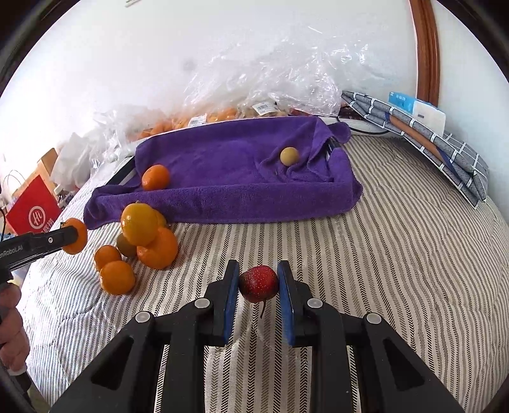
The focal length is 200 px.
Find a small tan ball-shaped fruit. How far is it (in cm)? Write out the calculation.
Location: (289, 156)
Endpoints: (280, 160), (298, 152)
Span in pixels = sqrt((298 - 280)**2 + (160 - 152)**2) = 20 px
Actual span ~ 2.4 cm
Distance from the camera = focal length * actual span / span in pixels = 200 * 2.4 / 20 = 24.0 cm
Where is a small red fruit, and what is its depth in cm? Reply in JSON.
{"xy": [258, 283], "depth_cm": 10.5}
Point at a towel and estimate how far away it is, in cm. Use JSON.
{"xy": [212, 159], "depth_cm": 28.9}
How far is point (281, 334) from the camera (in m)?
0.11
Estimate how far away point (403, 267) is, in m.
0.13
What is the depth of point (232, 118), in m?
0.39
